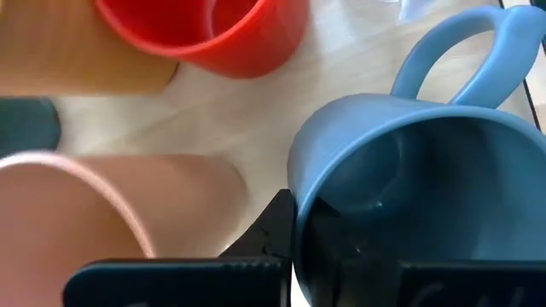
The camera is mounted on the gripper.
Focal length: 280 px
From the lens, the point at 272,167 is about one hundred ninety-nine millimetres away.
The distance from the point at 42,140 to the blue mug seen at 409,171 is two hundred fifty-six millimetres.
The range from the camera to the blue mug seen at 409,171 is one hundred thirty-nine millimetres.
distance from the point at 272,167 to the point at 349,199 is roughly sixty-eight millimetres
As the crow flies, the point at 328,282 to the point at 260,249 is twenty-one millimetres.
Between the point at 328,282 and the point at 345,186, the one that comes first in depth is the point at 328,282.
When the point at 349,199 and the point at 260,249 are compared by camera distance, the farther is the point at 349,199.
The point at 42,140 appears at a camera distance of two hundred eight millimetres.
